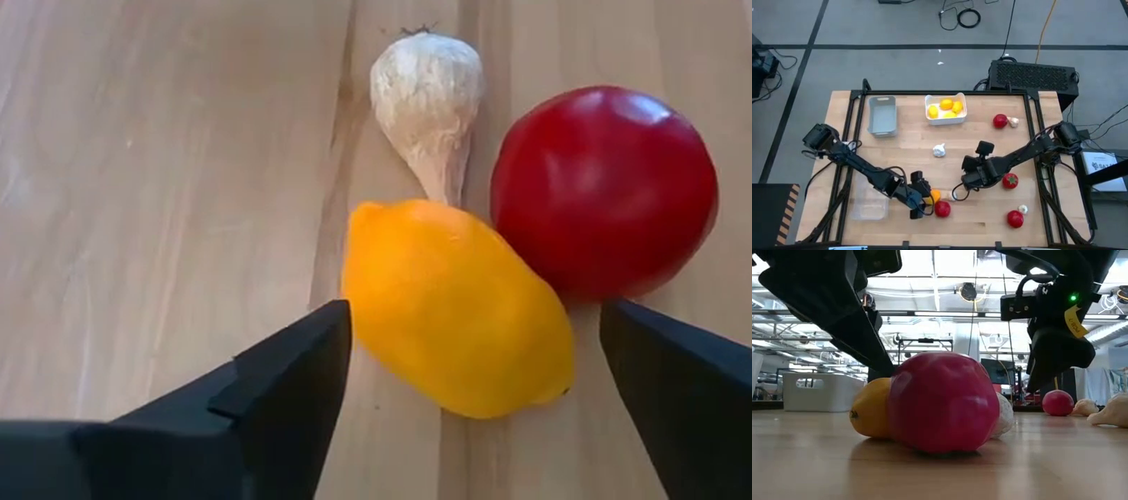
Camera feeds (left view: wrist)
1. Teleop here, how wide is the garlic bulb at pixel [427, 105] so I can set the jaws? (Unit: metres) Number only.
0.036
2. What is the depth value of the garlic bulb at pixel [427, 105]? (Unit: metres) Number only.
0.156
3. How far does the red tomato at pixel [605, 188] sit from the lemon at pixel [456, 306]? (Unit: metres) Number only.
0.052
